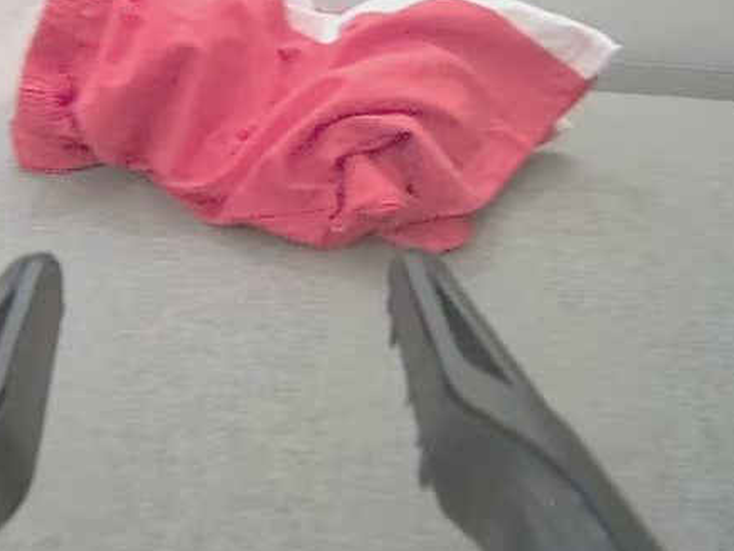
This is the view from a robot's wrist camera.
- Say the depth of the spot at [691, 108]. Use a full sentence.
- The spot at [691, 108] lies at roughly 49.8cm from the camera.
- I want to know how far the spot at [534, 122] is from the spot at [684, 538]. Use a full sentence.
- The spot at [684, 538] lies at a distance from the spot at [534, 122] of about 20.3cm.
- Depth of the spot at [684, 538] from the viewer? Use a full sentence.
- From the lens, the spot at [684, 538] is about 25.2cm away.
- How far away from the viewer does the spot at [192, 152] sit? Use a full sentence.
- In this image, the depth of the spot at [192, 152] is roughly 35.0cm.
